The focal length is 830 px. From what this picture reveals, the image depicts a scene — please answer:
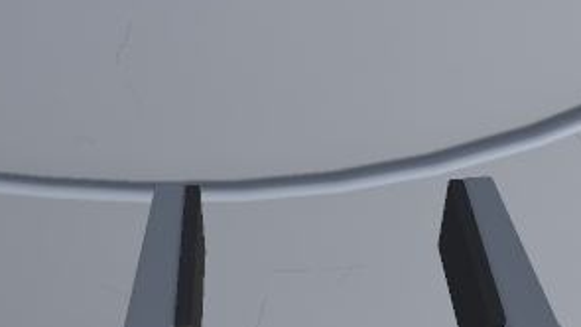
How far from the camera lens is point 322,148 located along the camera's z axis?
21.6 cm

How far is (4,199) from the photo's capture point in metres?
0.221

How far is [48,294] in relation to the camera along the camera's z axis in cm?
24.7

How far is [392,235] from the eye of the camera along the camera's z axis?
0.781ft

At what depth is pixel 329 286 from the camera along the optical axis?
251mm

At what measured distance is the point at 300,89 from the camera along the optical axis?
203 mm

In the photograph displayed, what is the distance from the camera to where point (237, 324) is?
0.260 metres

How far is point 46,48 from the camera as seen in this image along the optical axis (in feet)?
0.628

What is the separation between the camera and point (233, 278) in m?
0.247
